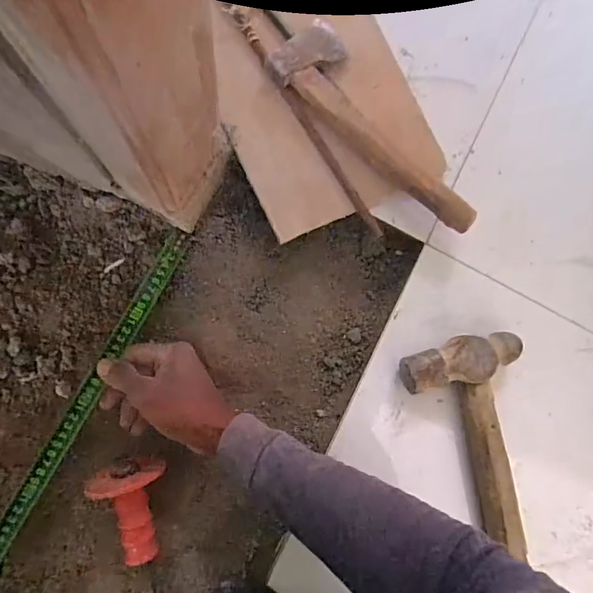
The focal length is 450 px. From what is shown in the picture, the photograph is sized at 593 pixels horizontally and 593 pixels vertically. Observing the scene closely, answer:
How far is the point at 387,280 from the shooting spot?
54.5 cm

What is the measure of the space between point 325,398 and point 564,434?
28.1 cm

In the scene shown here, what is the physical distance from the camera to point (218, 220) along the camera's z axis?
20.36 inches

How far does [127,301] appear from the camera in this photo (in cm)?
51.1

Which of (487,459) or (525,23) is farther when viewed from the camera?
(525,23)

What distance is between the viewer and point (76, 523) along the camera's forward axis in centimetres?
48.8

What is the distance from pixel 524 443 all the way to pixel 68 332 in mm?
531

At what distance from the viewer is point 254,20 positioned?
0.519 m

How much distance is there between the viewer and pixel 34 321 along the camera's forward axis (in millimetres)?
505

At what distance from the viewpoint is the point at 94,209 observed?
1.725 feet

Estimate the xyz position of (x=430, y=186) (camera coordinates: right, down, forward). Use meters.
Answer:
(0.142, -0.117, 0.480)

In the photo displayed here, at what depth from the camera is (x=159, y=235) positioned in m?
0.519

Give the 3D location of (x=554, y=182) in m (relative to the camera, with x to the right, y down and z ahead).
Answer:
(0.313, -0.138, 0.549)

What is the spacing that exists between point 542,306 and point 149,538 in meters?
0.504

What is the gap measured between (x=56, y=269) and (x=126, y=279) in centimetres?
8.3

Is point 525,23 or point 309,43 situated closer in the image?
point 309,43

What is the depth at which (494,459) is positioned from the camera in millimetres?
470

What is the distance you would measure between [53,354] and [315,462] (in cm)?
31.6

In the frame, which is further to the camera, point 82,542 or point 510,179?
point 510,179

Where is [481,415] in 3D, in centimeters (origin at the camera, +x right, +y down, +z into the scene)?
(19.5, 12.5, 47.6)
